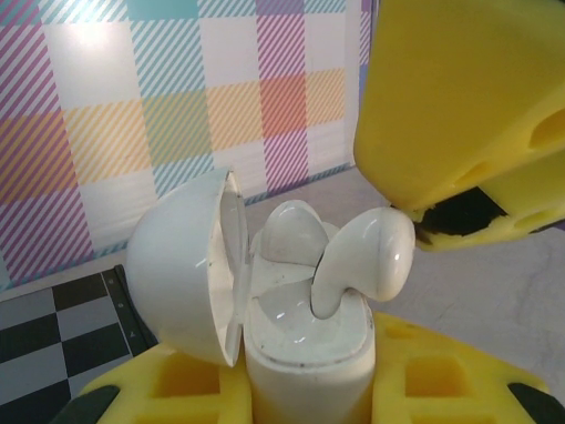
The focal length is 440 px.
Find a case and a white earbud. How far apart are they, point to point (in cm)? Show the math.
Case: at (302, 351), depth ≈ 6.0 cm
White earbud: at (365, 254), depth ≈ 6.6 cm
Offset across the image ≈ 1.5 cm
Depth offset = 6.6 - 6.0 = 0.6 cm
Distance = √(offset across the image² + depth offset²) = √(1.5² + 0.6²) = 1.6 cm
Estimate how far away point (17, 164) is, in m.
0.451
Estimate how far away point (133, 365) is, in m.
0.067
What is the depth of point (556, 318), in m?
0.395
